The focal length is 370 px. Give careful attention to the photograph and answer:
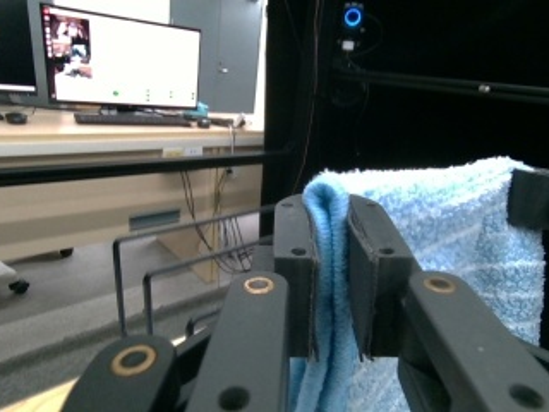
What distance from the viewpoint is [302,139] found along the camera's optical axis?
1.42 meters

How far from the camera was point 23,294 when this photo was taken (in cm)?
160.2

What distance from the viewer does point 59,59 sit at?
144.9cm

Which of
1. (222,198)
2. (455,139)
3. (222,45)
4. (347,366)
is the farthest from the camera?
(222,45)

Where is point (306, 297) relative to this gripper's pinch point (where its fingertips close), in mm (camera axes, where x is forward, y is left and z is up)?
(-35, 7, -12)

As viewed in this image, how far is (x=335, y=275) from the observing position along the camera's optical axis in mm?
94

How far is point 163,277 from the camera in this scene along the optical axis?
5.979 ft

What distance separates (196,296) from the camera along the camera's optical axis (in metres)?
1.71

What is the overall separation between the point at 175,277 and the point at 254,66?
4.08 metres

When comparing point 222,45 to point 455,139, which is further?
point 222,45

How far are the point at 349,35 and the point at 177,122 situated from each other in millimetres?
796

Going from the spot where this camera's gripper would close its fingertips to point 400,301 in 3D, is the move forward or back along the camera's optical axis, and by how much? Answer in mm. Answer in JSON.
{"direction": "back", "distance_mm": 40}

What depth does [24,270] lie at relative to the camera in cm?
176.4

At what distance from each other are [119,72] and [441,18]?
4.092 ft

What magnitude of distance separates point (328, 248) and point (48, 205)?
1423 mm

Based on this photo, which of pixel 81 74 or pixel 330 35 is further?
pixel 81 74

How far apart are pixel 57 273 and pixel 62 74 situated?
35.52 inches

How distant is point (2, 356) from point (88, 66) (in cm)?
110.4

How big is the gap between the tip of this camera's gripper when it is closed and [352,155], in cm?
139.5

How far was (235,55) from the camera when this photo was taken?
16.234 ft

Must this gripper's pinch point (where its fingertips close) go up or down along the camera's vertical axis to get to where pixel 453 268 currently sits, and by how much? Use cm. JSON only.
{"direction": "down", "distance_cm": 2.1}

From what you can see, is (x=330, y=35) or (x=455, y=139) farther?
(x=330, y=35)

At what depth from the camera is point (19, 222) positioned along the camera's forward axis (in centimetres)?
124.6

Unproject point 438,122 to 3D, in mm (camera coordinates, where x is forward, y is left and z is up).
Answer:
(1180, -529, 269)

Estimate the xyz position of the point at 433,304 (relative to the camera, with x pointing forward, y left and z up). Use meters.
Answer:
(0.062, -0.027, -0.017)

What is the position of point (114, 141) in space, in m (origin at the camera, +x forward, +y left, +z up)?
(1.301, 0.552, 0.222)

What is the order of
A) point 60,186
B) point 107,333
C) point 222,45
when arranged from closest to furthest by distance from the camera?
1. point 60,186
2. point 107,333
3. point 222,45
